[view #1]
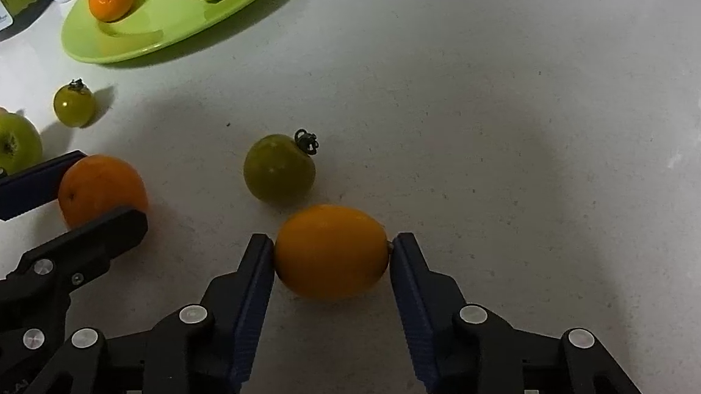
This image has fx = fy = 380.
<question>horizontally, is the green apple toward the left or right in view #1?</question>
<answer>left</answer>
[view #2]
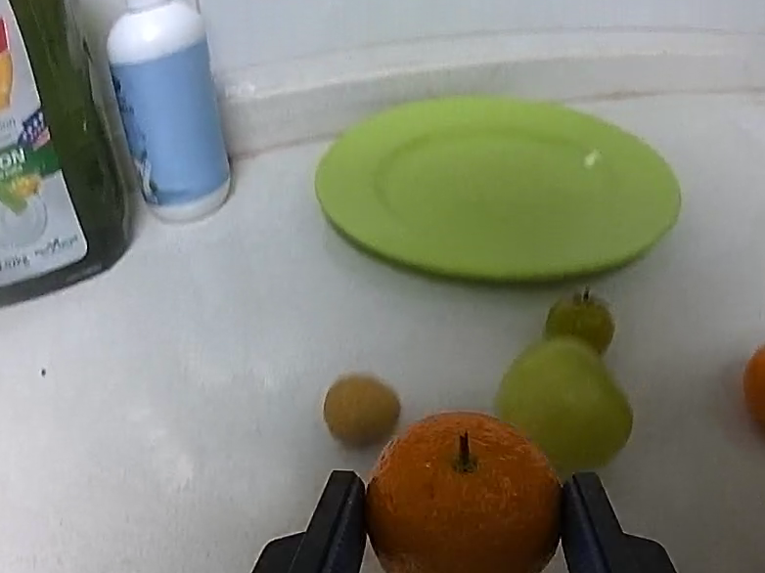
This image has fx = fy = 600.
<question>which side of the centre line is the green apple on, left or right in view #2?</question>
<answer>right</answer>
